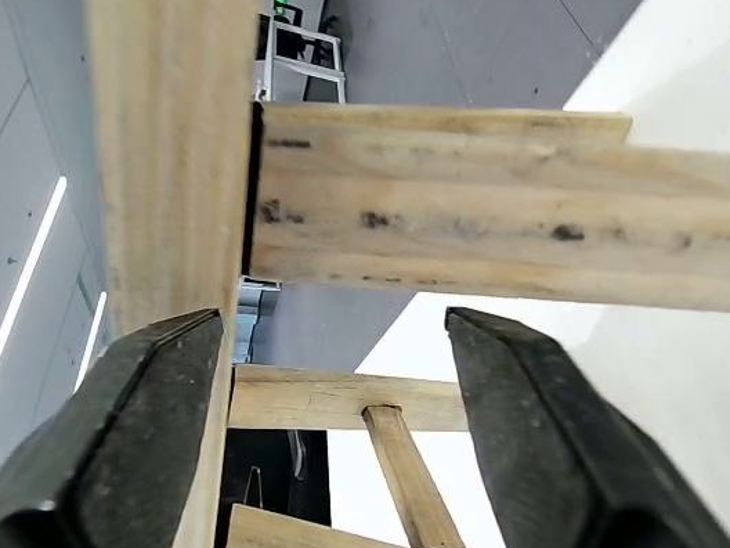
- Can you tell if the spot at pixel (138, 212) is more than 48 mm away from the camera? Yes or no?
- yes
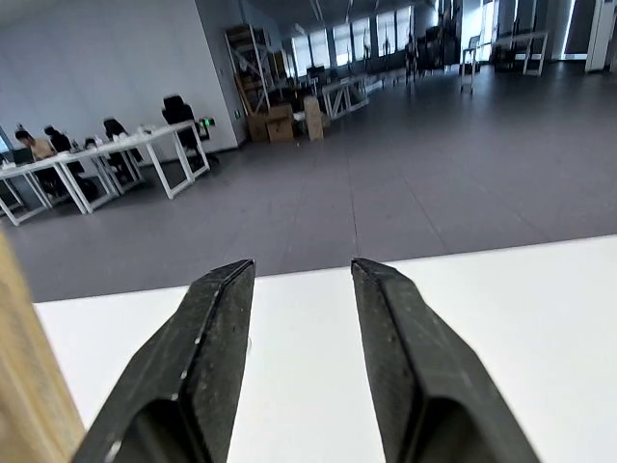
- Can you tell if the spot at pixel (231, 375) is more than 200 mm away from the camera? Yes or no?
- no
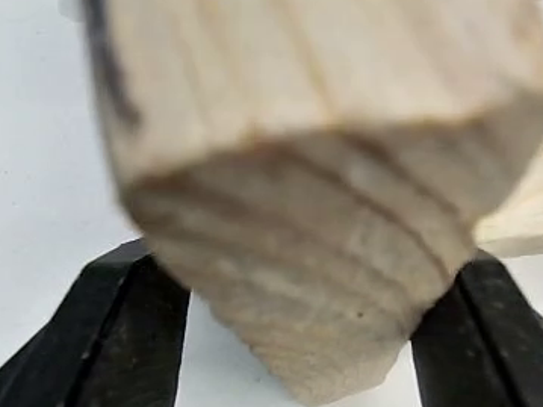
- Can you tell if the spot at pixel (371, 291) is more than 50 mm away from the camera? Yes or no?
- yes
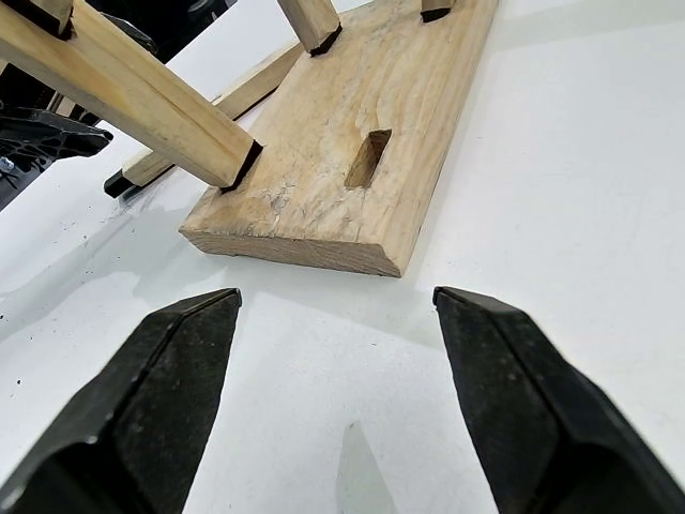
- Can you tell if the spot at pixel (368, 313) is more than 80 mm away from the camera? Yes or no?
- yes
